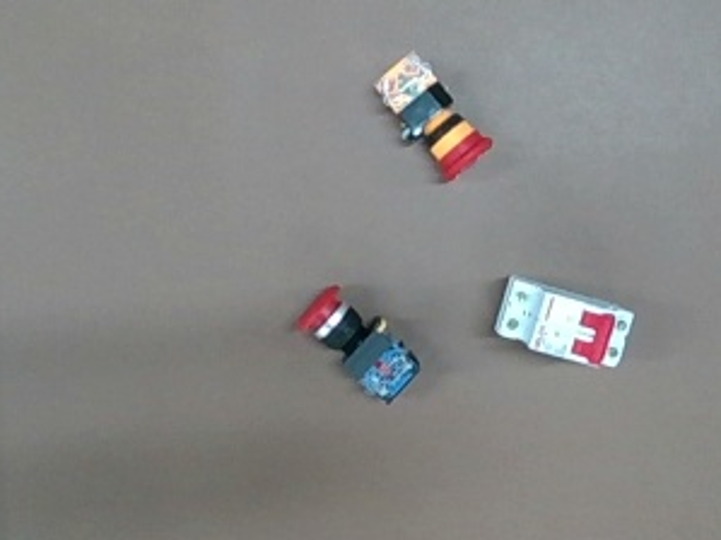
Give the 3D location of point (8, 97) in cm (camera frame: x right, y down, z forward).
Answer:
(-22.5, -11.0, 61.2)

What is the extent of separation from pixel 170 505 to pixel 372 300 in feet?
0.645

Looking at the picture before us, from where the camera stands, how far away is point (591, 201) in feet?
1.954

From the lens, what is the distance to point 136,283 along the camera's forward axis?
2.032 ft

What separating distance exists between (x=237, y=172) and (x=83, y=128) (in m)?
0.103

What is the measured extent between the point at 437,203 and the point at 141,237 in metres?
0.194

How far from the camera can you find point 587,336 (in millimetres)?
539

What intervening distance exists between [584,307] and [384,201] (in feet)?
0.485

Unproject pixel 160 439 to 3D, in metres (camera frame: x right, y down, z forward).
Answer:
(-0.133, 0.114, 0.630)

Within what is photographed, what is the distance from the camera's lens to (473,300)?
1.993ft

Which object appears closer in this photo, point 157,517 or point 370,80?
point 370,80

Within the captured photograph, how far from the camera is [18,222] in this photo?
2.034ft

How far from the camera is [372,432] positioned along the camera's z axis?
62.1 cm

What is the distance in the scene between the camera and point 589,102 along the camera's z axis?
589mm

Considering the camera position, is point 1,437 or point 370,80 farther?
point 1,437

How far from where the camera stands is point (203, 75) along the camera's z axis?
60.3 centimetres

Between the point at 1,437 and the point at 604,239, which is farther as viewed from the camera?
the point at 1,437

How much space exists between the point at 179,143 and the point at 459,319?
0.700 ft

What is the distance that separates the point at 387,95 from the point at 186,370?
22.3 centimetres

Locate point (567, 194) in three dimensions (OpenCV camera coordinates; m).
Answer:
(0.134, -0.049, 0.596)

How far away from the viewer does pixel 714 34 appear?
22.84 inches
